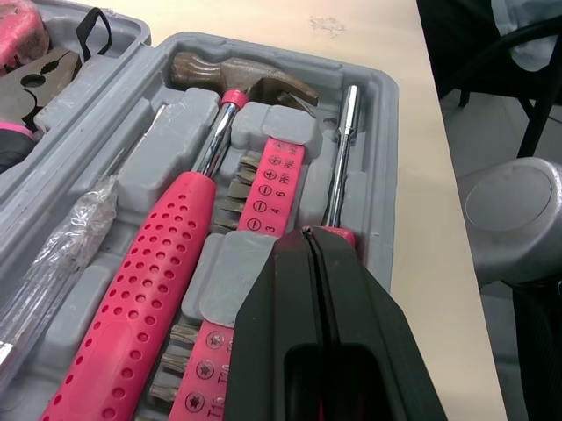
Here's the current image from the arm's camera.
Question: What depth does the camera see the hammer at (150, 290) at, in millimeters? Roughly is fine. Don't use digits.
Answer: Ninety-four millimetres.

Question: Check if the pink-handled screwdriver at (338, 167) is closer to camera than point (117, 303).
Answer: No.

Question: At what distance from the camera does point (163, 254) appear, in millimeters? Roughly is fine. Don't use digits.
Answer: One hundred one millimetres.

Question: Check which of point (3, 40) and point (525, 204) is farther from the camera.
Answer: Point (525, 204).

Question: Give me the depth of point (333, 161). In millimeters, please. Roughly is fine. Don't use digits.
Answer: One hundred thirty-six millimetres.

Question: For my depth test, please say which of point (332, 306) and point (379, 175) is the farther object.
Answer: Point (379, 175).

